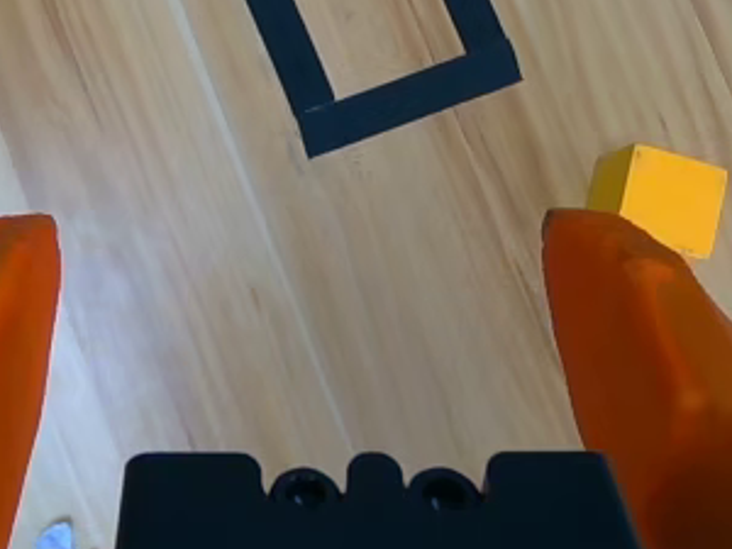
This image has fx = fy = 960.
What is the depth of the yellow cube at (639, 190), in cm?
37.8
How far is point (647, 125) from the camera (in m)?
0.43
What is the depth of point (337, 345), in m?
0.41
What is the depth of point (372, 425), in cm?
40.5
